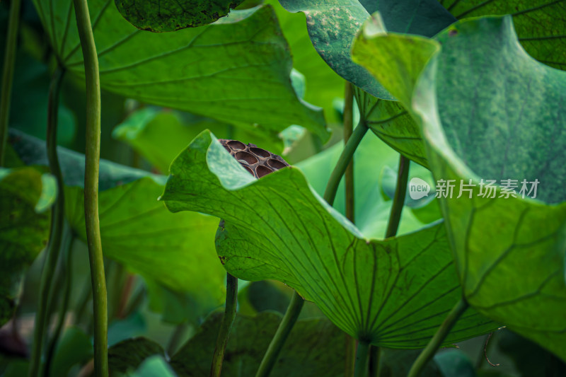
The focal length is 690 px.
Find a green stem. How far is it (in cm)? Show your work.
Position in the image: (298, 298)
Endpoints: (266, 375), (351, 86)
Size in pixels = √((351 − 266)² + (375 − 86)²) = 301 px
Actual size ≈ 37.7 cm
Depth = focal length × actual size / size in pixels = 690 × 37.7 / 301 = 86.4 cm
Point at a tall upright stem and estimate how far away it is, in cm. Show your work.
Position in the image: (348, 206)
Endpoints: (348, 81), (350, 376)
Size in pixels = √((350 − 348)² + (376 − 81)²) = 295 px
Actual size ≈ 43.9 cm
Depth = focal length × actual size / size in pixels = 690 × 43.9 / 295 = 102.7 cm
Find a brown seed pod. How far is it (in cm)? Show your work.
Position in the image: (254, 158)
Endpoints: (218, 140), (281, 168)
Size in pixels = √((281 − 218)² + (168 − 140)²) = 69 px
Actual size ≈ 8.0 cm
Depth = focal length × actual size / size in pixels = 690 × 8.0 / 69 = 80.0 cm
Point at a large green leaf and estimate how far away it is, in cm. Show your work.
Position in the image: (320, 250)
Endpoints: (170, 168), (479, 332)
Size in pixels = √((479 − 170)² + (332 − 168)²) = 350 px
Actual size ≈ 38.4 cm
Depth = focal length × actual size / size in pixels = 690 × 38.4 / 350 = 75.7 cm
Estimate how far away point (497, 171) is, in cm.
69.2
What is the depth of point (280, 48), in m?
1.04
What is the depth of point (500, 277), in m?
0.63
